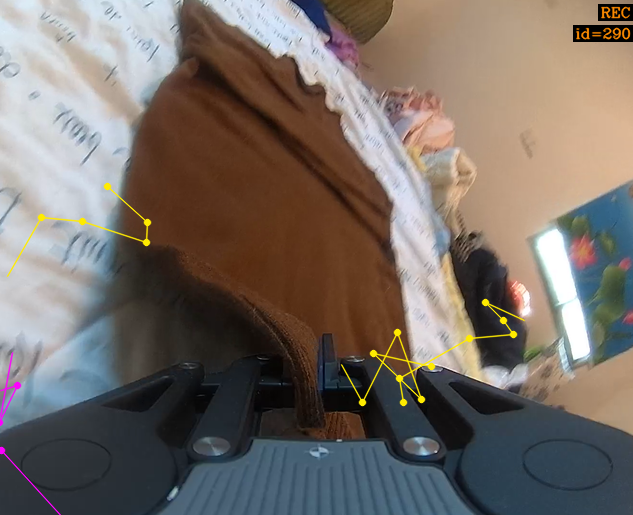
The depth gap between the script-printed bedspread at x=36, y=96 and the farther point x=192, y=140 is 105 mm.
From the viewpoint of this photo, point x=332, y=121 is 551 mm away.
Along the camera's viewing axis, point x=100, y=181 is 162 mm out.
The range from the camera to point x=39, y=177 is 129 mm.
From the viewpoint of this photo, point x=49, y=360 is 109 mm away.
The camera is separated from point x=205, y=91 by 271 mm.
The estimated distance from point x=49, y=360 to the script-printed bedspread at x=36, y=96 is 135 mm.
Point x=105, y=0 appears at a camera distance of 192 mm.
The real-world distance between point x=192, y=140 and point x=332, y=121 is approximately 361 mm.
